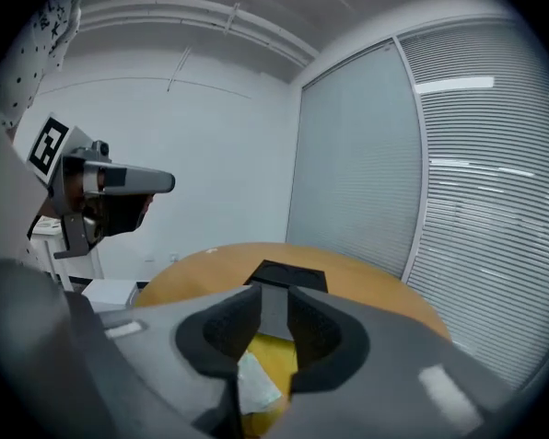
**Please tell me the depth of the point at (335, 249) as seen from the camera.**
95.1 cm

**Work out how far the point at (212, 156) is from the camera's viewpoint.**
117.1 cm

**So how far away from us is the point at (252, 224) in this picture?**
142.6 cm

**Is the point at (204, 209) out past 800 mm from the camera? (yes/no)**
yes

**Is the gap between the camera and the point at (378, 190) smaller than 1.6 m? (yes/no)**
yes

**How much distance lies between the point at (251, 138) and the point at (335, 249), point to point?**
130.8 cm

